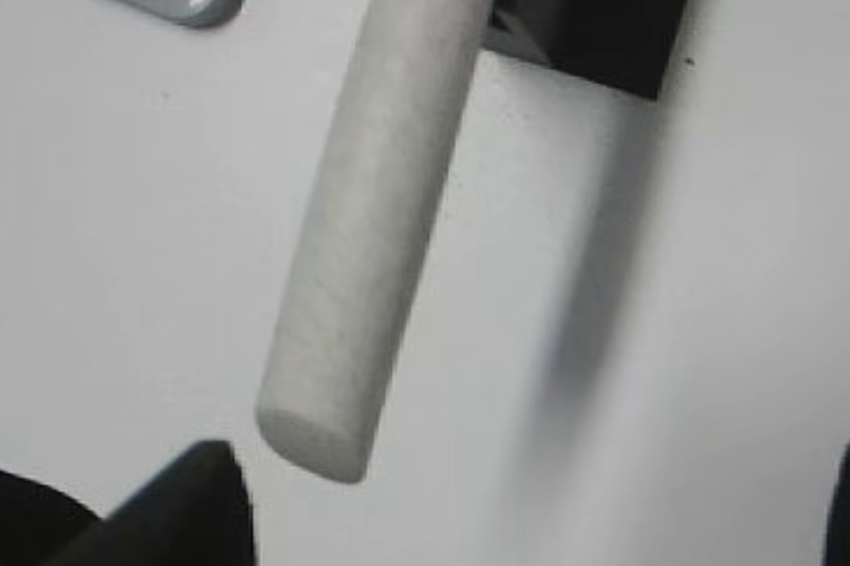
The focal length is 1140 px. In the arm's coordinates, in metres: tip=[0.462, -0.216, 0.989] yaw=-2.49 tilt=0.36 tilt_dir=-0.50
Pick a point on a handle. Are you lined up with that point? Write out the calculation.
Handle: at (389, 124)
Going straight down, the gripper lands at: (640, 307)
Offset right in the image ≈ -0.032 m
Offset up in the image ≈ 0.046 m
Image right, in the arm's axes = (cos(yaw), sin(yaw)) = (cos(-2.49), sin(-2.49)) = (-0.795, -0.606)
Image up, in the arm's axes = (-sin(yaw), cos(yaw)) = (0.606, -0.795)
Move = offset right * image right + offset up * image up = -0.032 * (-0.795, -0.606) + 0.046 * (0.606, -0.795) = (0.053, -0.017) m
New position = tip + move = (0.462, -0.216) + (0.053, -0.017) = (0.515, -0.233) m
Length of the move = sqrt(0.053^2 + (-0.017)^2) = 0.056 m
Lined up (within 0.02 m)? 0.056 >= 0.02, so no
